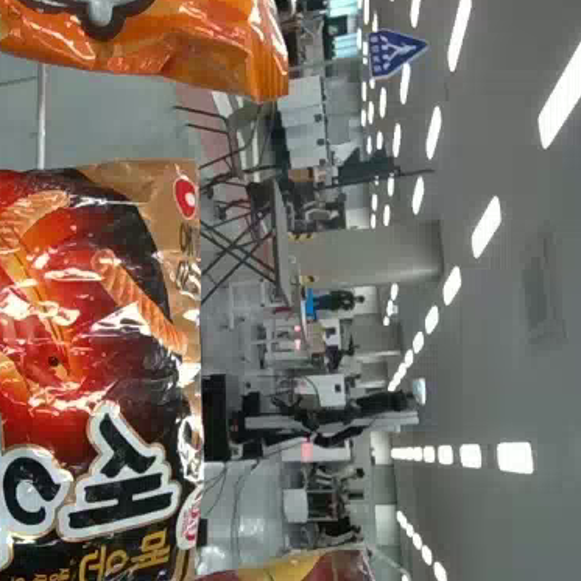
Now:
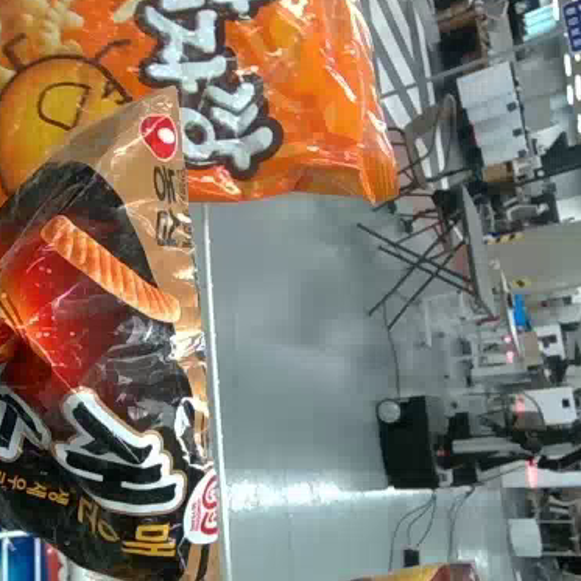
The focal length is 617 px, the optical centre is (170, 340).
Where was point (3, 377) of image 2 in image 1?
moved
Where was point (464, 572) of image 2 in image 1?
[352, 560]
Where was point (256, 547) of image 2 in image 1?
hidden
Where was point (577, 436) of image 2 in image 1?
[347, 417]
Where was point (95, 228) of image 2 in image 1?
moved
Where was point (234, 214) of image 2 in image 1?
hidden
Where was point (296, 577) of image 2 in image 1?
hidden
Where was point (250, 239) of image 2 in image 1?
hidden
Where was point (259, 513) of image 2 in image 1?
hidden
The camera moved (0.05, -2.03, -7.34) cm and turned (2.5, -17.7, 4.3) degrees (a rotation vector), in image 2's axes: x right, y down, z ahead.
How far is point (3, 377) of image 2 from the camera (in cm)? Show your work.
In image 1: it moved, so can't triangulate
Depth ≈ 17.3 cm
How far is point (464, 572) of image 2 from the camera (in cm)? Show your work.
In image 1: (352, 560)
Lens distortion: small
With the camera's turn undone = (352, 560) rotated by (-2.5, 17.7, -4.3) degrees = (616, 606)
Disparity in x = 616 - 464 = 152 px
Pixels from centre = 616 - 170 = 446 px
Depth = (focal length * move right - pixels from centre * move ahead) / disparity = (617 * 0.05 - 446 * (-7.34)) / 152 = (30.85 - (-3273.64)) / 152 = 3304.49 / 152 = 21.7 cm
